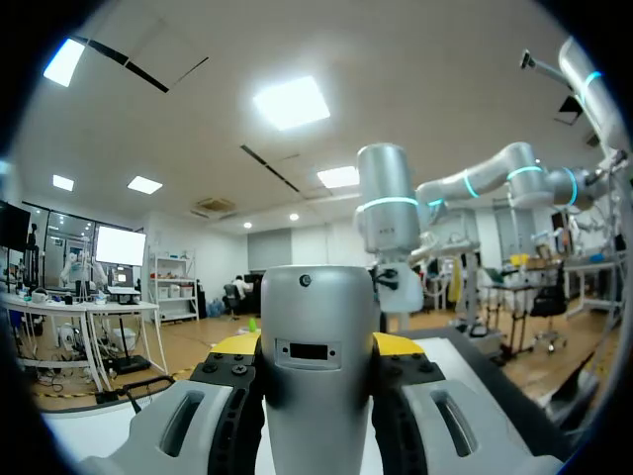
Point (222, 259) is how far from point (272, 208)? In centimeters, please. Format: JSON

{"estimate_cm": 213}

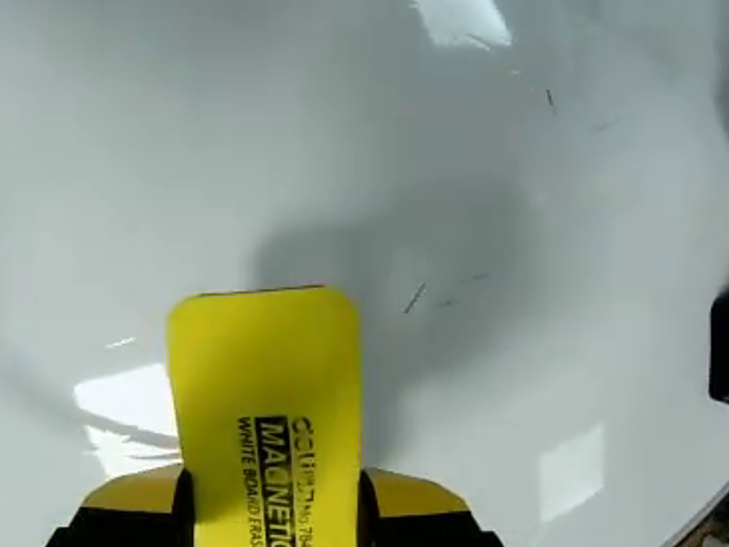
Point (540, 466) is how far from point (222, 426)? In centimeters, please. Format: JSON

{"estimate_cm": 17}

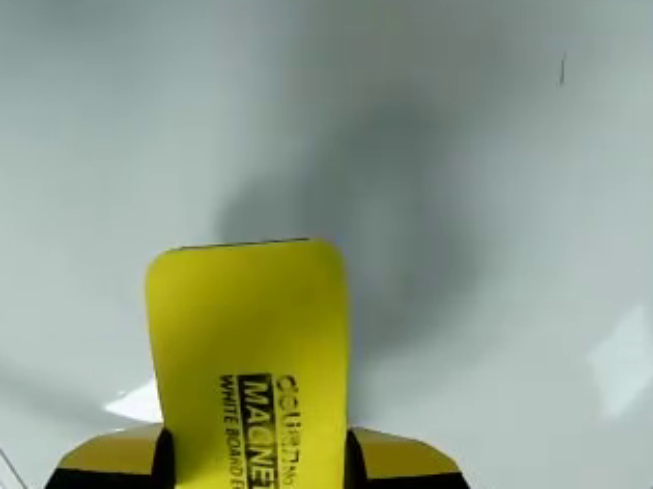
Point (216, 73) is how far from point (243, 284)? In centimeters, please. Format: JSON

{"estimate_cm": 11}

